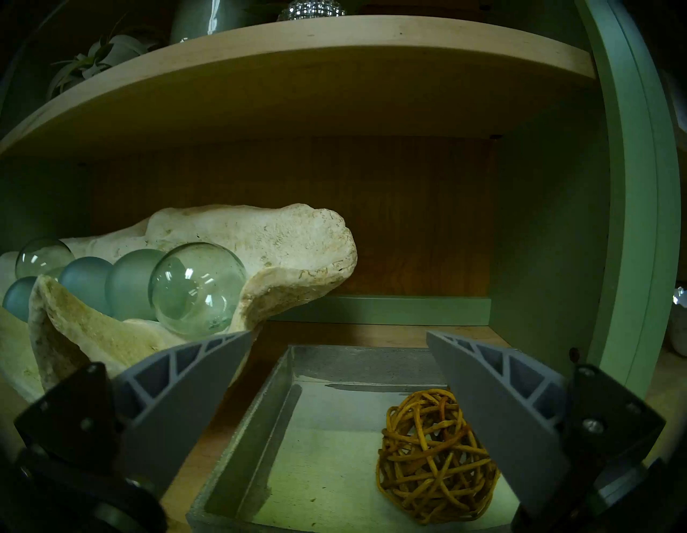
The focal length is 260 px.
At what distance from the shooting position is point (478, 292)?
18.68 inches

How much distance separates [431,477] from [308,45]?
29.9 cm

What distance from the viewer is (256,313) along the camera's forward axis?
0.699 feet

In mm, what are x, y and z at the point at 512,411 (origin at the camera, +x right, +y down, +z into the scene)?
(46, 39, 61)

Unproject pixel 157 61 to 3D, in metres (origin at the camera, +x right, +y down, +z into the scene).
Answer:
(-0.164, -0.184, 0.191)

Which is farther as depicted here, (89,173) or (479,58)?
(89,173)

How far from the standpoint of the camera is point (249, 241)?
1.038 ft

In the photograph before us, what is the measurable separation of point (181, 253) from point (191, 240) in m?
0.136

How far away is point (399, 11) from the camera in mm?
386

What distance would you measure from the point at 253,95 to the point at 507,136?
0.386 metres

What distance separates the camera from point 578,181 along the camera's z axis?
239 mm

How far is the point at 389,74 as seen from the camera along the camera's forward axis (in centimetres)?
22.5

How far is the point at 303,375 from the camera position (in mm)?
304

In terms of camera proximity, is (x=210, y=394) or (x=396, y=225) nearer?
(x=210, y=394)

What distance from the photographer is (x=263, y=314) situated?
8.97 inches

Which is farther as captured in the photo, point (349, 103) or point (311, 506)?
point (349, 103)

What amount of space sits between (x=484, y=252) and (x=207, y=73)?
48.5 centimetres
